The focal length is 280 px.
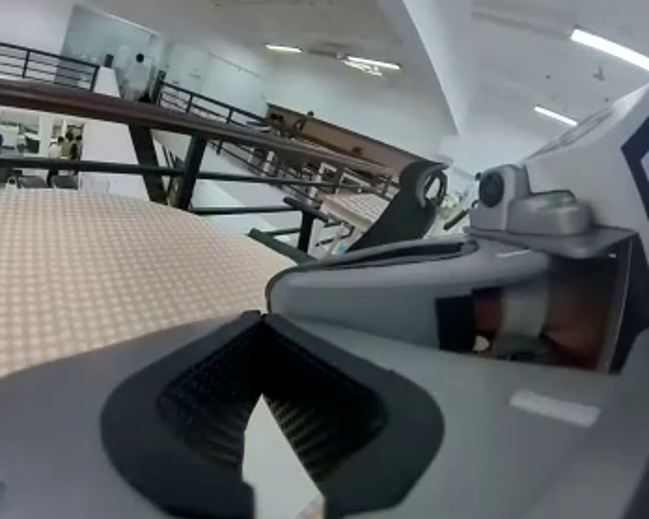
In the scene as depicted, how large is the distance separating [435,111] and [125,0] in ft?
25.872

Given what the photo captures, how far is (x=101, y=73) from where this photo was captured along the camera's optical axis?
3.994 meters

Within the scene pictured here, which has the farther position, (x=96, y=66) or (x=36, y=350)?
(x=96, y=66)

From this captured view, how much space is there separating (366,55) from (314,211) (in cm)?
611.2

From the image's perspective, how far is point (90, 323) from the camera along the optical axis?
32.3 cm

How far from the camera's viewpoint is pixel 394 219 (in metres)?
1.127

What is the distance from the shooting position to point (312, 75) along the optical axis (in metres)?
6.603

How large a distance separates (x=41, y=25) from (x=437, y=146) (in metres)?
9.576

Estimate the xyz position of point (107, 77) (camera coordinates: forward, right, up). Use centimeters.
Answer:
(394.6, -464.7, 374.3)

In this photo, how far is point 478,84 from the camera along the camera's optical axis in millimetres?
5347

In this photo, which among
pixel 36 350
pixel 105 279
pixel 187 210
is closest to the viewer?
pixel 36 350

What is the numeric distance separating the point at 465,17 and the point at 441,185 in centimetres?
384.0

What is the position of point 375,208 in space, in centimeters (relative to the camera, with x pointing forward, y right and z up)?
(196.6, 36.4, 34.6)

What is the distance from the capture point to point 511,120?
5.332 metres

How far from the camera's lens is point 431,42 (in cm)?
223.5

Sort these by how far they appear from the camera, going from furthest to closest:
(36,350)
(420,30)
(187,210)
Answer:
(420,30) → (187,210) → (36,350)

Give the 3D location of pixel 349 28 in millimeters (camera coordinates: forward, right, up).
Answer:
(4924, 832, 5003)

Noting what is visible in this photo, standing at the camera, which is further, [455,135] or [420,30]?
[455,135]

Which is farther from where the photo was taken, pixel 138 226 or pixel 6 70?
pixel 6 70

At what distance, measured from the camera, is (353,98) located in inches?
257.68

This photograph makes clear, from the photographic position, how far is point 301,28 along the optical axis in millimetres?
5535

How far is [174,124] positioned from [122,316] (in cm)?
76.3

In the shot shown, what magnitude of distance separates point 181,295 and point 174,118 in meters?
0.708
